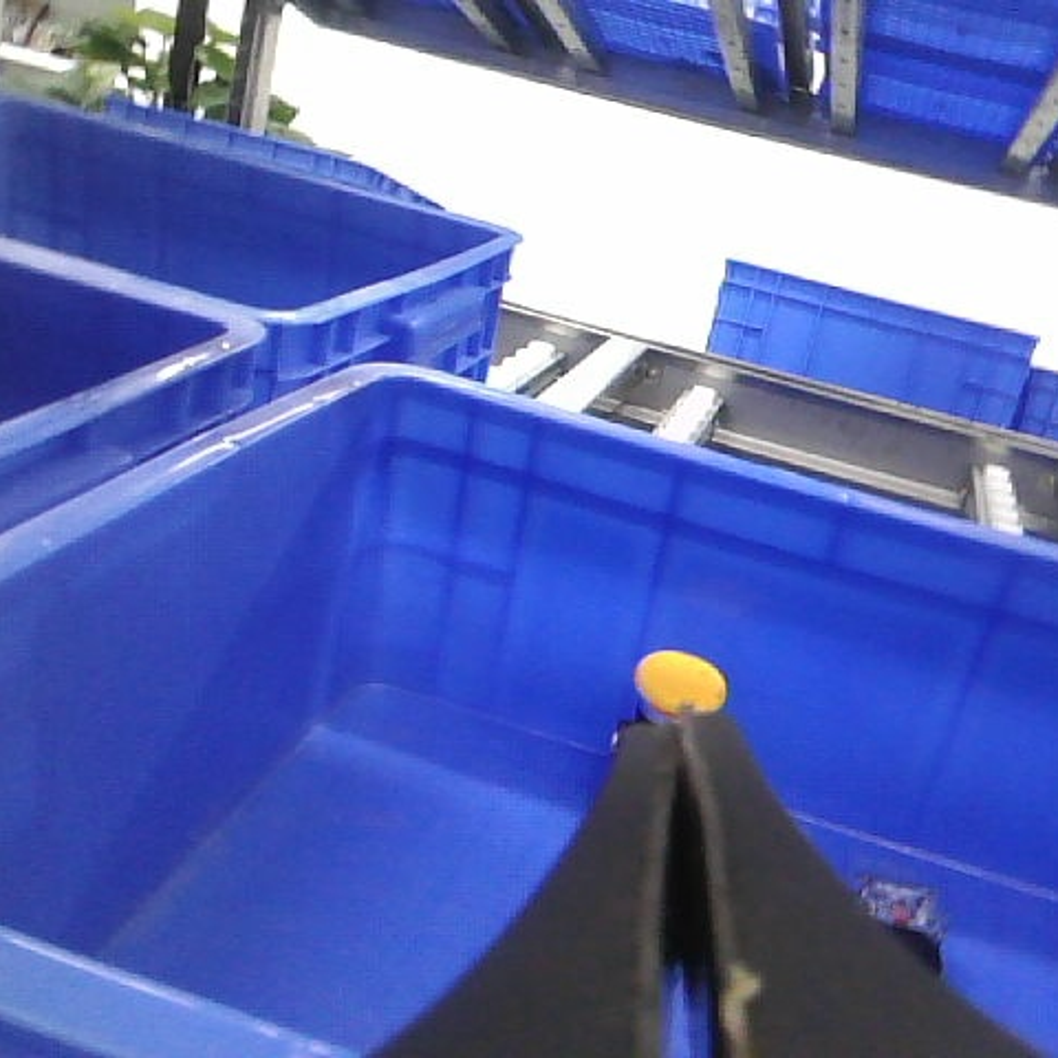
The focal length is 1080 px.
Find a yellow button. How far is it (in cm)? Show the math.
Pixel: (677, 682)
Opposite edges: (638, 683), (726, 683)
Span in the image = 726 - 638 = 88 px
Real span ≈ 3.6 cm
Depth = focal length · real span / span in the image = 1080 · 3.6 / 88 = 44.2 cm
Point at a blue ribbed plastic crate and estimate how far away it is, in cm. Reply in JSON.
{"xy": [124, 384], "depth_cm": 39.1}
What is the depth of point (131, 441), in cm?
39.6
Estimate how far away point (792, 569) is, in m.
0.45
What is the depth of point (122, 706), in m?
0.34
